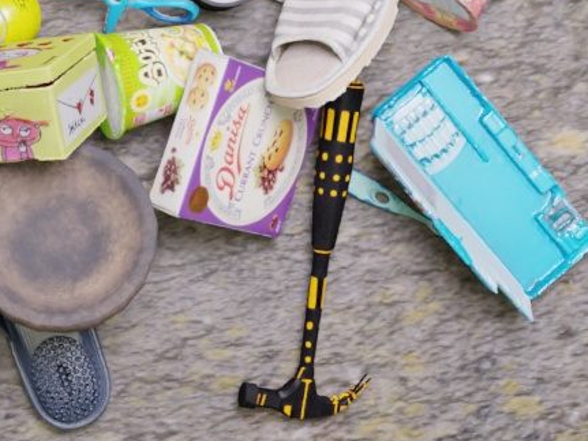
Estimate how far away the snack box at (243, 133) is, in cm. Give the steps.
Endpoints: (259, 67), (206, 224)
Actual span ≈ 14.7 cm
Span in pixels = sqrt((259 - 206)^2 + (224 - 67)^2) = 166 px
Focal length ≈ 1250 px
Distance from the camera = focal length * actual span / span in pixels = 1250 * 14.7 / 166 = 110.7 cm
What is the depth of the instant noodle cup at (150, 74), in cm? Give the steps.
Endpoints: (95, 52), (221, 52)
Actual span ≈ 11.3 cm
Span in pixels = 221 - 95 = 126 px
Distance from the camera = focal length * actual span / span in pixels = 1250 * 11.3 / 126 = 112.1 cm
